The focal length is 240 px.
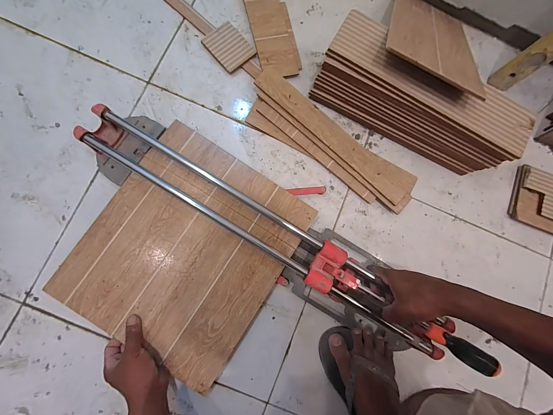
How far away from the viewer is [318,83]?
51.1cm

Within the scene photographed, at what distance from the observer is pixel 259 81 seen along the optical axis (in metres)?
0.51

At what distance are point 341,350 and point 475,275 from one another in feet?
1.15

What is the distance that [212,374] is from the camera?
444 mm

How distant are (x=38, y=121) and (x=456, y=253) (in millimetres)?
941

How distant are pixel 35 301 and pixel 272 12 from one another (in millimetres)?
780

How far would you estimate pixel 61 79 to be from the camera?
1.689 feet

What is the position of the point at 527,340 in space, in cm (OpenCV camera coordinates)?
(29.1, 15.4, 28.2)

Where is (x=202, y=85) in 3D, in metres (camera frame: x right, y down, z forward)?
(-0.165, -0.273, 0.546)

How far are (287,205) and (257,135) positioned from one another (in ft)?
0.57

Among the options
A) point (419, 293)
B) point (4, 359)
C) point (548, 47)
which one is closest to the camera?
point (419, 293)

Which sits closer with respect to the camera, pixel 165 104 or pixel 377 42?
pixel 377 42

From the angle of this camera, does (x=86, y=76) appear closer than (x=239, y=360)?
No

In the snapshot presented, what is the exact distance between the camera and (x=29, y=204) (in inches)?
18.80

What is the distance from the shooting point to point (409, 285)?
385 millimetres

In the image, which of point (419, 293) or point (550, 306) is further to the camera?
point (550, 306)

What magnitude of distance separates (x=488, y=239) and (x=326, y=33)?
616 mm

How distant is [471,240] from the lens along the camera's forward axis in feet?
1.80

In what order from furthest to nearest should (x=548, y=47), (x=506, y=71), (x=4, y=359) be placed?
1. (x=506, y=71)
2. (x=548, y=47)
3. (x=4, y=359)

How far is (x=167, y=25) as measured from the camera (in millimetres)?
561

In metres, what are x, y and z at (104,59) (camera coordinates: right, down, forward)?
(-0.376, -0.325, 0.534)

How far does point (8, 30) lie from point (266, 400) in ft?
3.06

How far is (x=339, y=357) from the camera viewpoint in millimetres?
461
